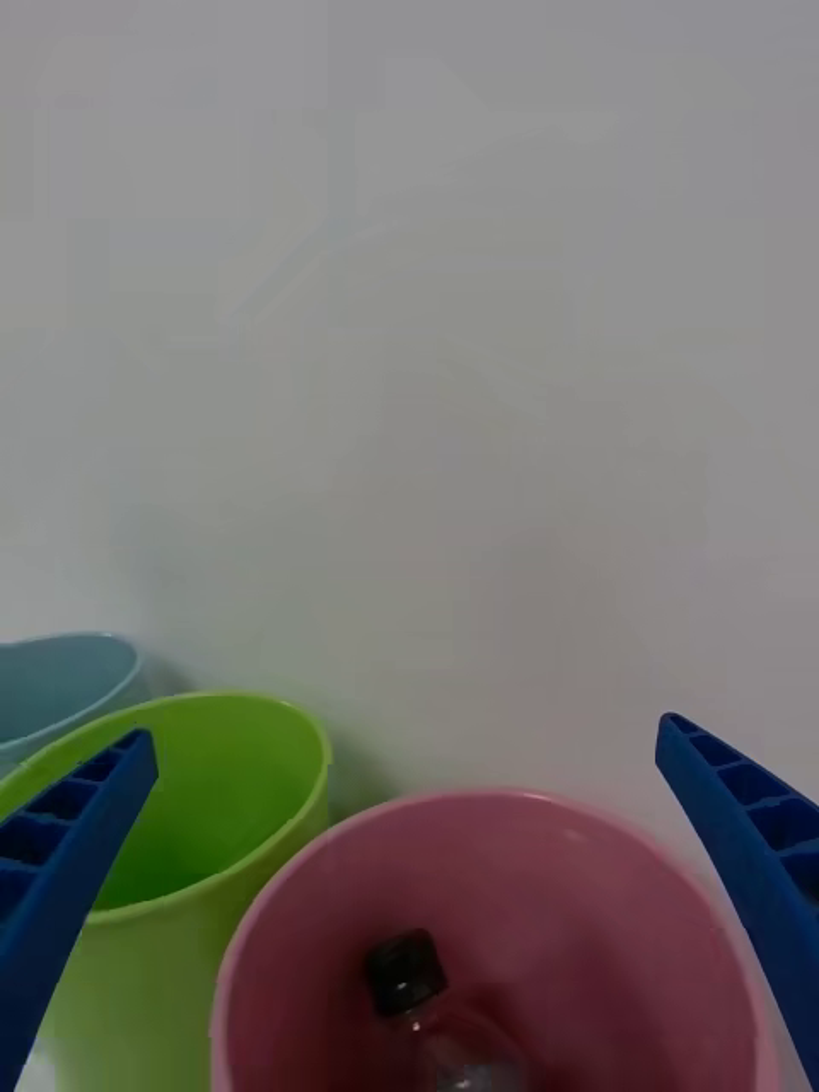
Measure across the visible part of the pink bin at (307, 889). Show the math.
Actual size ≈ 16.1 cm
Edge pixels: (232, 941), (731, 941)
Size in pixels = 731 − 232 = 499 px
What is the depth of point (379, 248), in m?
0.281
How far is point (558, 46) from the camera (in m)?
0.220
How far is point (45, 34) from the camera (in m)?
0.369
